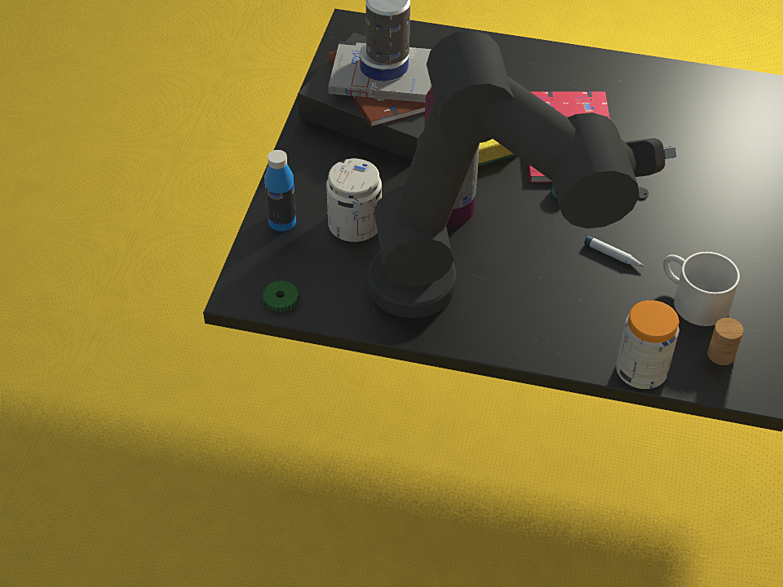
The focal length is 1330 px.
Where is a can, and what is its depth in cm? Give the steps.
Position in the image: (387, 30)
Edges: (366, 32), (409, 32)
Size in pixels = 409 - 366 = 43 px
True size ≈ 7.1 cm
Depth = focal length * true size / size in pixels = 1330 * 7.1 / 43 = 219.6 cm
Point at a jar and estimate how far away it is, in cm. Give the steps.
Position in the image: (353, 199)
Edges: (353, 159), (353, 241)
Size in pixels = 241 - 159 = 82 px
True size ≈ 13.3 cm
Depth = focal length * true size / size in pixels = 1330 * 13.3 / 82 = 215.7 cm
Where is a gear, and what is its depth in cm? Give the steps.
Position in the image: (283, 302)
Edges: (262, 296), (298, 296)
Size in pixels = 298 - 262 = 36 px
True size ≈ 5.7 cm
Depth = focal length * true size / size in pixels = 1330 * 5.7 / 36 = 210.6 cm
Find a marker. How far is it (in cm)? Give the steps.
Position in the image: (611, 251)
Edges: (586, 239), (643, 266)
Size in pixels = sqrt((643 - 586)^2 + (266 - 239)^2) = 63 px
True size ≈ 10.2 cm
Depth = focal length * true size / size in pixels = 1330 * 10.2 / 63 = 215.3 cm
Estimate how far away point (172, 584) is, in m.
2.538
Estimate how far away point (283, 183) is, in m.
2.097
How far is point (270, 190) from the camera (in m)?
2.109
